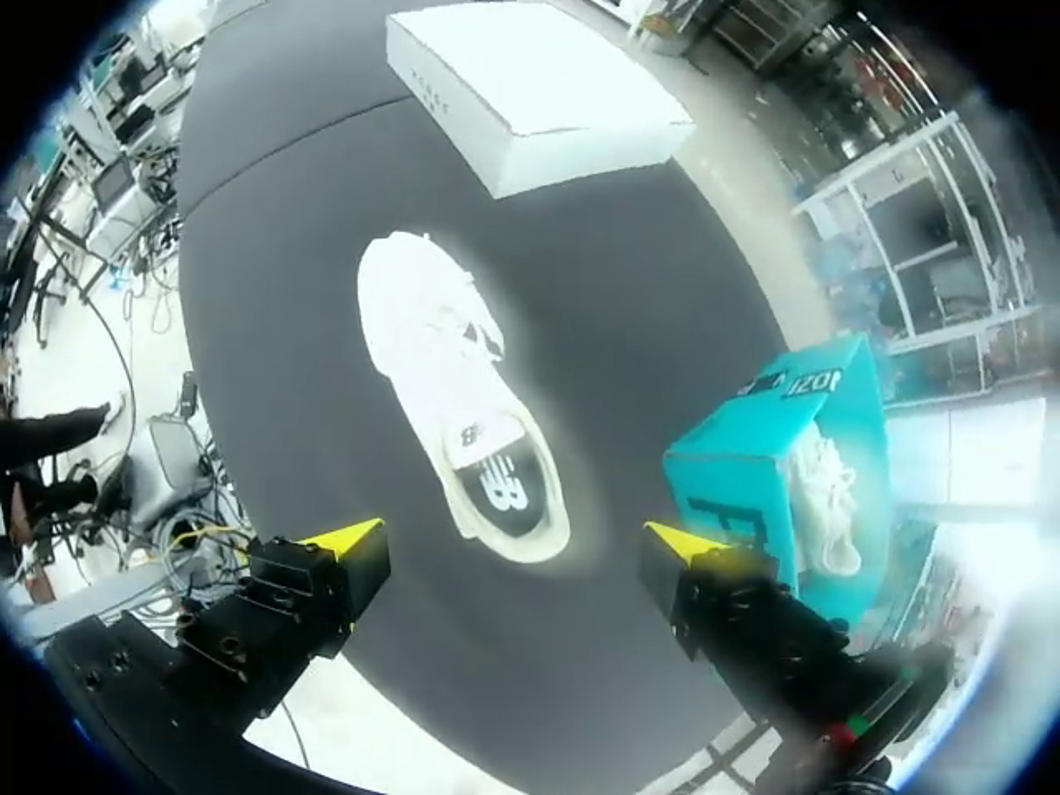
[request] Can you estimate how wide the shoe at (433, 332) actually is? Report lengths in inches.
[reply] Probably around 2.7 inches.
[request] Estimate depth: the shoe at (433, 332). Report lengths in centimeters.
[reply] 23.6 centimeters or so.
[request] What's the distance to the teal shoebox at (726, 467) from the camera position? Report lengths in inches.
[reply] 10.0 inches.
